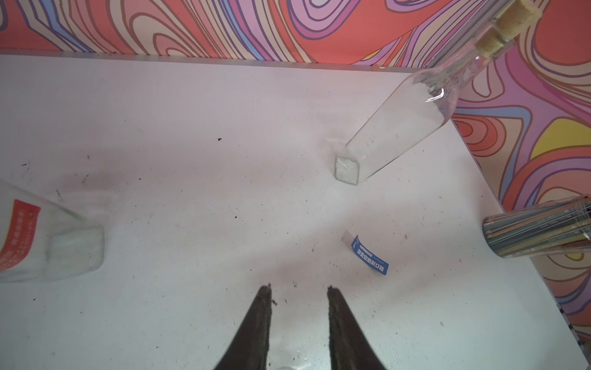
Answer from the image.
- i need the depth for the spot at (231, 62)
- I'd say 41.6 centimetres.
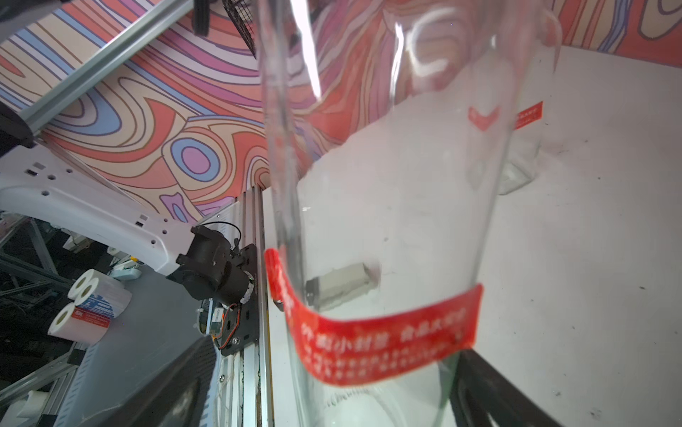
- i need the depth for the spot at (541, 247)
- I'd say 29.2 centimetres.
